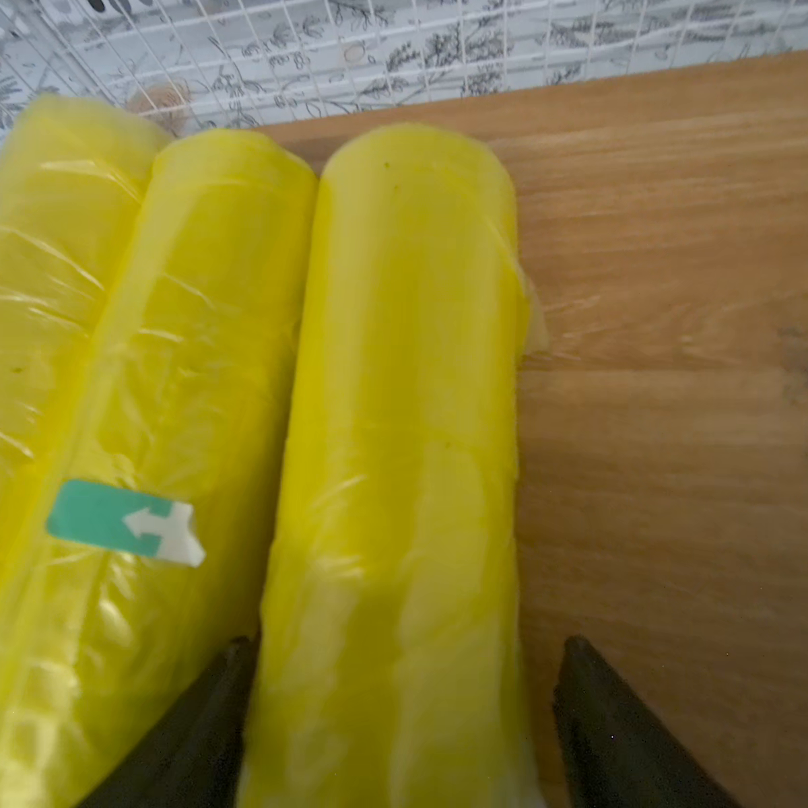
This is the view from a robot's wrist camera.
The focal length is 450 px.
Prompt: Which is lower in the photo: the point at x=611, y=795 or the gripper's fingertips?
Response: In the photo, the point at x=611, y=795 appears lower than the gripper's fingertips.

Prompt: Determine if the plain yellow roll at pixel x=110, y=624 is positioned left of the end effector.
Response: yep

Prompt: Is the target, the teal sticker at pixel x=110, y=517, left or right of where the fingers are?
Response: Pretty sure it's left.

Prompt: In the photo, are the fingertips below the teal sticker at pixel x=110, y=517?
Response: Yep.

